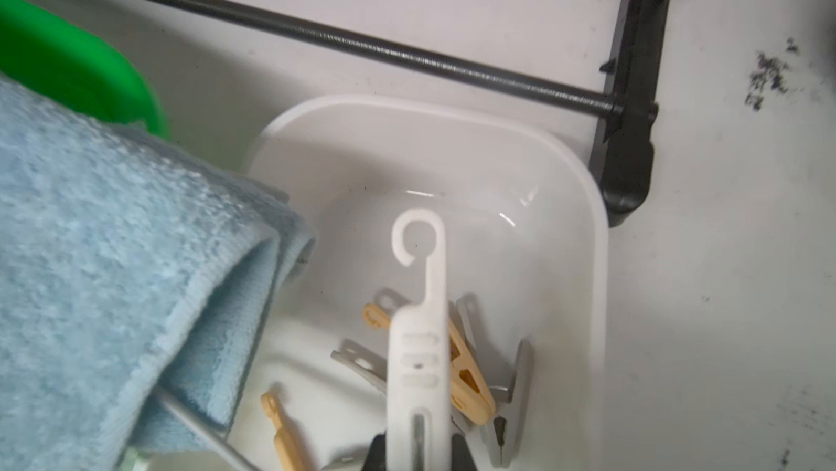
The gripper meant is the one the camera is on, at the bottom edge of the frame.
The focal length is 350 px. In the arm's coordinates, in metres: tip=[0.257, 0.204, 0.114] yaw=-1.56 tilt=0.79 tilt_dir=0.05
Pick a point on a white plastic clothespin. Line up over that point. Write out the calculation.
White plastic clothespin: pixel (418, 432)
Going straight down, the gripper lands at: (419, 452)
Offset right in the picture ~ 0.000 m
Offset up in the picture ~ 0.006 m
Picture right, in the arm's axes = (cos(yaw), sin(yaw)) = (cos(-1.56), sin(-1.56)) = (0.011, -1.000)
Picture up, in the arm's axes = (-sin(yaw), cos(yaw)) = (1.000, 0.011)
Move = offset right * picture right + offset up * picture up = 0.000 * (0.011, -1.000) + 0.006 * (1.000, 0.011) = (0.006, 0.000) m
New position = tip + move = (0.257, 0.204) + (0.006, 0.000) = (0.263, 0.204) m
Distance to move = sqrt(0.006**2 + 0.000**2) = 0.006 m
Lined up before moving (within 0.02 m)? 0.006 < 0.02, so yes
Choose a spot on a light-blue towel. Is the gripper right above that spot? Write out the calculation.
Light-blue towel: pixel (104, 258)
Going straight down, the gripper lands at: (419, 452)
Offset right in the picture ~ -0.082 m
Offset up in the picture ~ 0.045 m
Picture right, in the arm's axes = (cos(yaw), sin(yaw)) = (cos(-1.56), sin(-1.56)) = (0.011, -1.000)
Picture up, in the arm's axes = (-sin(yaw), cos(yaw)) = (1.000, 0.011)
Move = offset right * picture right + offset up * picture up = -0.082 * (0.011, -1.000) + 0.045 * (1.000, 0.011) = (0.044, 0.082) m
New position = tip + move = (0.257, 0.204) + (0.044, 0.082) = (0.301, 0.286) m
Distance to move = sqrt(0.044**2 + 0.082**2) = 0.093 m
Lined up (within 0.02 m)? 0.093 >= 0.02, so no
